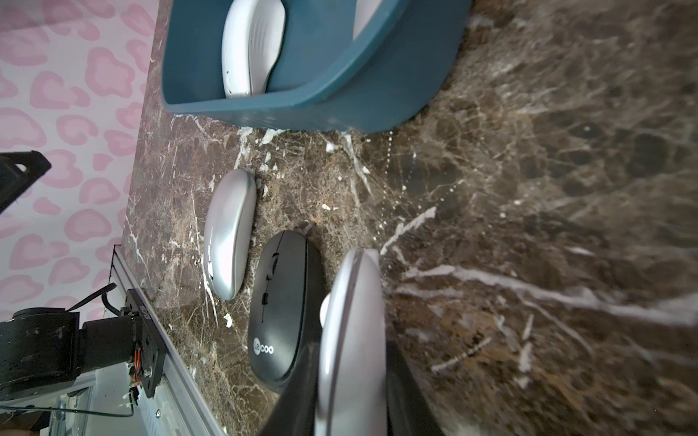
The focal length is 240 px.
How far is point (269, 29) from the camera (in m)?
0.204
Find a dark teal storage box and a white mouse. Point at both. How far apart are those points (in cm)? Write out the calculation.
Dark teal storage box: at (343, 84), depth ≈ 8.4 cm
White mouse: at (255, 20), depth ≈ 19.7 cm
Offset in the image plane ≈ 12.8 cm
Depth offset = 19.7 − 8.4 = 11.3 cm
Distance = √(offset in the image plane² + depth offset²) = √(12.8² + 11.3²) = 17.1 cm
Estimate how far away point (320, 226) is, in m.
0.170
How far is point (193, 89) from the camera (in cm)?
22.1
